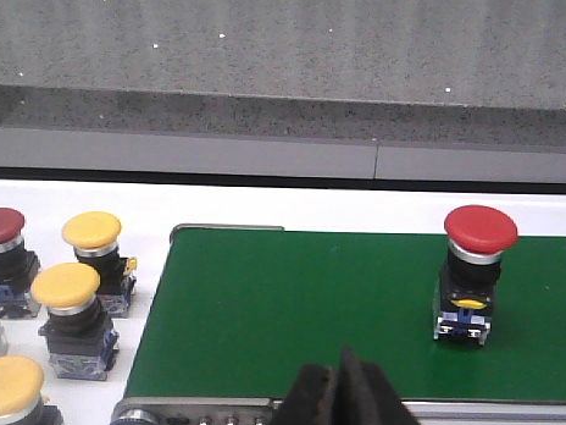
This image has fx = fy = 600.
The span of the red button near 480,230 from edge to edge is 0.04m.
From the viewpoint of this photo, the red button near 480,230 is 0.33m away.
